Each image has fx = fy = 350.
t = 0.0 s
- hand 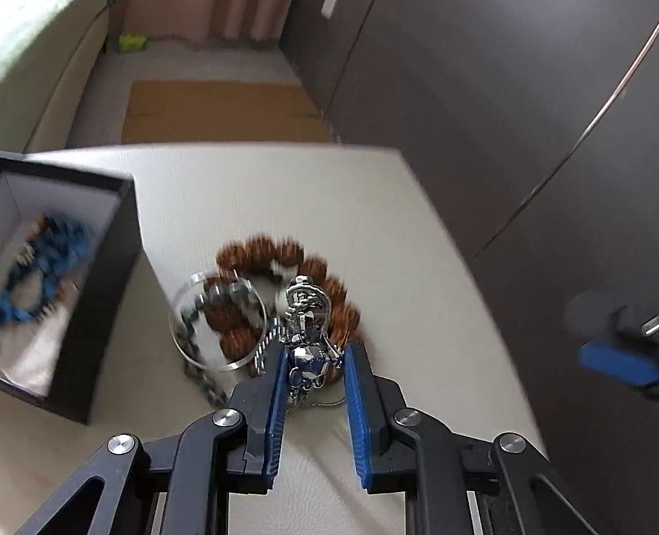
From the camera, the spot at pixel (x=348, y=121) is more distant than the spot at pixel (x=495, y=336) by 30 inches.
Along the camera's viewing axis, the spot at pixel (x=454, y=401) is 8 inches out.
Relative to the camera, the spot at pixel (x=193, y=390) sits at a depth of 6 inches.
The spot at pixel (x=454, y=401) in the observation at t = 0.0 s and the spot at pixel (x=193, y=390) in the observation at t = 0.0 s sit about 6 inches from each other.
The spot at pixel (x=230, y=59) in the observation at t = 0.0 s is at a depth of 48 inches.
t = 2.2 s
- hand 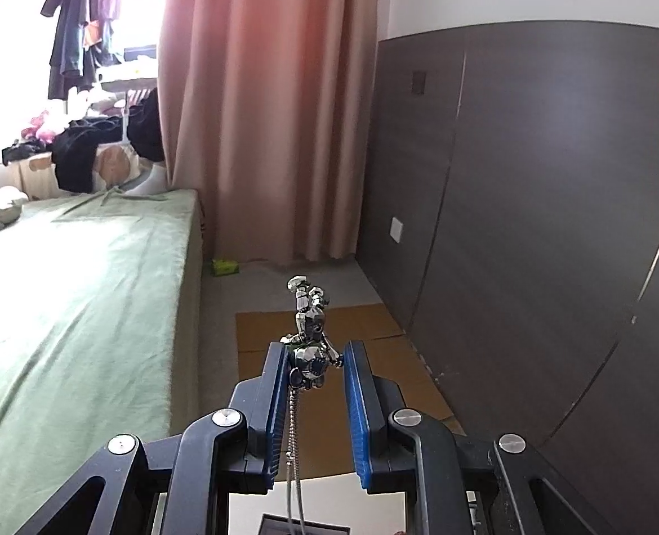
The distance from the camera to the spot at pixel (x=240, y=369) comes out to 46 inches.
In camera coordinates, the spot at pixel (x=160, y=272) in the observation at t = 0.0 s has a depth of 7 inches.
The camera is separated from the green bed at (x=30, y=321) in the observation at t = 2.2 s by 23 inches.
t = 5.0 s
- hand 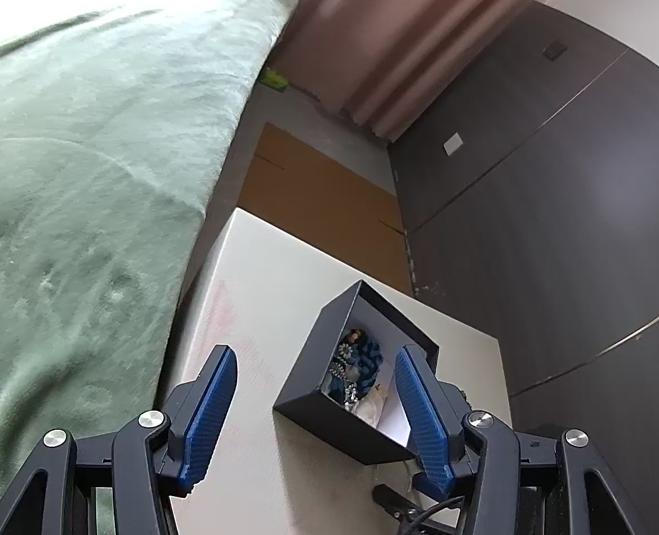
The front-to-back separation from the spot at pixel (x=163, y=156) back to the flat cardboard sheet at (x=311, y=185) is 35 inches.
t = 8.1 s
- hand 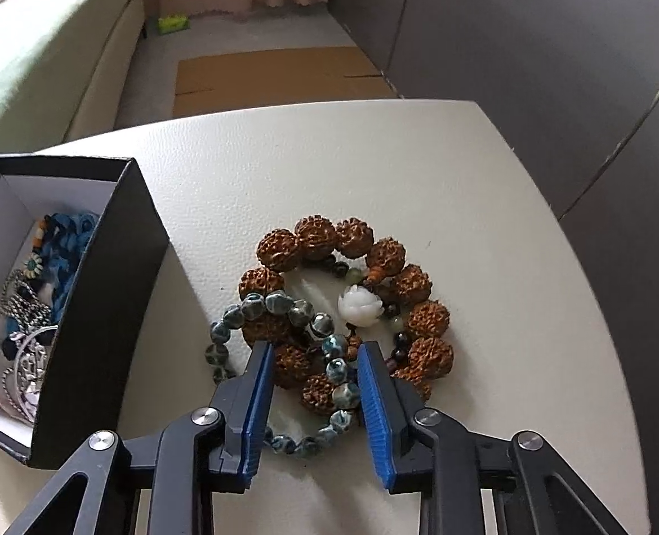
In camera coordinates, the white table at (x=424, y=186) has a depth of 8 inches.
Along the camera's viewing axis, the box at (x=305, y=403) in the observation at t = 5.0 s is 9 inches out.
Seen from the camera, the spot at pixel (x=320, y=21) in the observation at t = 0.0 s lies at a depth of 42 inches.
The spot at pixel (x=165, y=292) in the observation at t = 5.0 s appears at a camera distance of 9 inches.
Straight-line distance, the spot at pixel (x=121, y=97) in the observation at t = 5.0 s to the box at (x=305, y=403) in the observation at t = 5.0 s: 14 inches.
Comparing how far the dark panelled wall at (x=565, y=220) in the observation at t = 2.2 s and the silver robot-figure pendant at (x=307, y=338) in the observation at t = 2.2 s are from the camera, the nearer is the silver robot-figure pendant.
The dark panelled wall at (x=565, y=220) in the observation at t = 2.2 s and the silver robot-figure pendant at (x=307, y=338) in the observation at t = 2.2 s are 29 inches apart.
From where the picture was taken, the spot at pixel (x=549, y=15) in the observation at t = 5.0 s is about 38 inches away.
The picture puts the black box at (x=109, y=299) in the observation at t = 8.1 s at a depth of 4 inches.
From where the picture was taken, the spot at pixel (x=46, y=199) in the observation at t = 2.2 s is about 49 inches away.
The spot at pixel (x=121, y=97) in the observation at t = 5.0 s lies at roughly 12 inches from the camera.
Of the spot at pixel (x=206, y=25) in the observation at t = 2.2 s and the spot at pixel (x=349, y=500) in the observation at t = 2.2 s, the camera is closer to the spot at pixel (x=349, y=500) in the observation at t = 2.2 s.
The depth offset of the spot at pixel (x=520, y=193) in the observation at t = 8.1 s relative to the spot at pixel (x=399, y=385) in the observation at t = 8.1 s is 4 inches.
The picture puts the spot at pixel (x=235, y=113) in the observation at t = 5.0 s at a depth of 17 inches.
